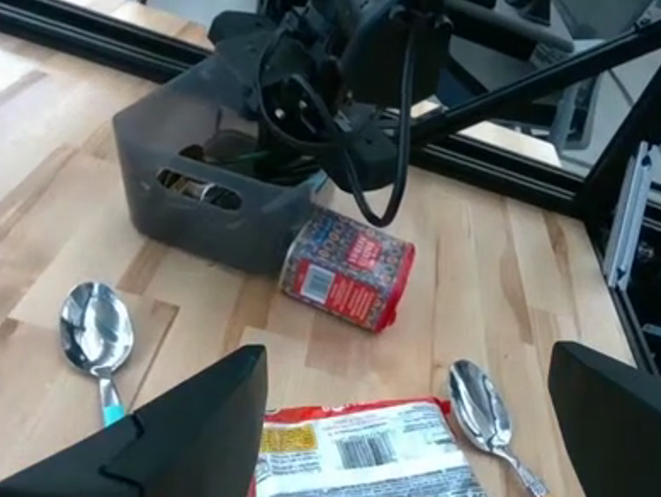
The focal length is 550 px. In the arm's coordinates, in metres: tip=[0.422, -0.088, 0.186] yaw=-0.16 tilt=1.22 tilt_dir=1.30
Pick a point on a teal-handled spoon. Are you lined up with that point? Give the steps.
Teal-handled spoon: at (96, 327)
Going straight down, the gripper lands: below the picture
Error right in the picture ≈ -0.110 m
Error up in the picture ≈ 0.142 m
Picture right, in the arm's axes = (cos(yaw), sin(yaw)) = (cos(-0.16), sin(-0.16)) = (0.987, -0.159)
Picture up, in the arm's axes = (-sin(yaw), cos(yaw)) = (0.159, 0.987)
Move = error right * picture right + error up * picture up = -0.110 * (0.987, -0.159) + 0.142 * (0.159, 0.987) = (-0.086, 0.158) m
Target = tip + move = (0.422, -0.088) + (-0.086, 0.158) = (0.336, 0.070) m
Distance to move = sqrt((-0.086)^2 + 0.158^2) = 0.180 m
Lined up (within 0.02 m)? 0.180 >= 0.02, so no
